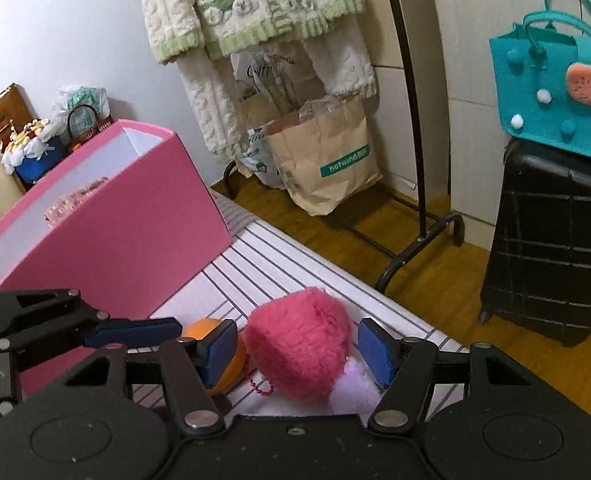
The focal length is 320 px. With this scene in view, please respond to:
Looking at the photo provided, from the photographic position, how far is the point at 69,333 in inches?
5.14

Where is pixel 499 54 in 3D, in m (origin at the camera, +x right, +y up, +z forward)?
(0.341, 0.318, 0.392)

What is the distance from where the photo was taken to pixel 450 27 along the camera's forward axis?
55.6 cm

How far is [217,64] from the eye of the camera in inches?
29.21

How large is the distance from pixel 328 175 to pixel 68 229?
2.821ft

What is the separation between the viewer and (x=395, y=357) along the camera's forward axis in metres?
0.096

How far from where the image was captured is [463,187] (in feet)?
2.805

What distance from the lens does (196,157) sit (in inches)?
56.06

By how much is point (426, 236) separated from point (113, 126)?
0.781m

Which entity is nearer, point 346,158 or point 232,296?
point 232,296

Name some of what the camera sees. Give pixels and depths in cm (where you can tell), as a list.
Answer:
- orange ball [234,370]
- paper bag [325,157]: 94.8 cm
- black suitcase [558,248]: 47.4 cm
- fluffy pink plush ball [300,342]: 14.7 cm
- teal felt bag [566,94]

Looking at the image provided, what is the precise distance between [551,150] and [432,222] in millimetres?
684

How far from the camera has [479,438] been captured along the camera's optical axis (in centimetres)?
4.3

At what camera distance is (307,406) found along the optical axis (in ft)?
0.509

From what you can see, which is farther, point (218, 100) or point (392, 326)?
point (218, 100)

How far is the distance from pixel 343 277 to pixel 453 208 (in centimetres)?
87.0

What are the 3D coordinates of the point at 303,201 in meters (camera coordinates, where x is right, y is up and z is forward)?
(0.026, 0.127, 1.062)

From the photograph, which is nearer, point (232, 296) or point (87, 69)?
point (232, 296)
